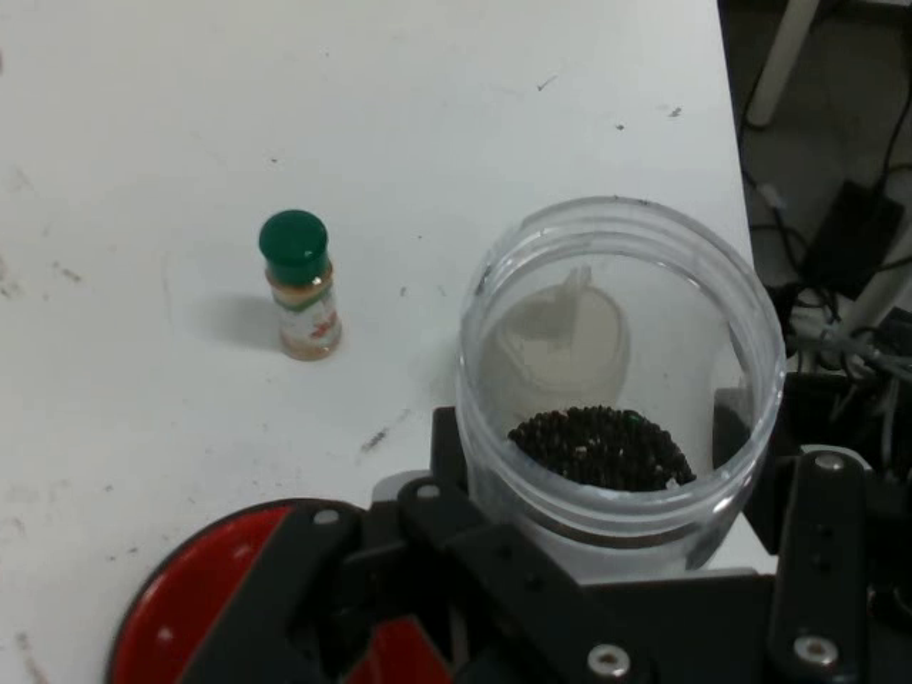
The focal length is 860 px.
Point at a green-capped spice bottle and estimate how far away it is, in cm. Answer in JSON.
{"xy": [292, 235], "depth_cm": 45.2}
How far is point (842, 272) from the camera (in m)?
1.25
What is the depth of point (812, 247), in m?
1.27
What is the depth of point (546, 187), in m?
0.61
